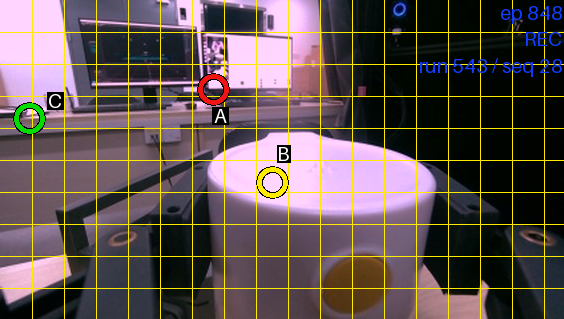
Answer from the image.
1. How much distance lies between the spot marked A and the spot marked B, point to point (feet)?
6
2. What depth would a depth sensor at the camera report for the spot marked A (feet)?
6
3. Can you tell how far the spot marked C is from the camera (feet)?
4
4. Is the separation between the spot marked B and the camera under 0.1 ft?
No.
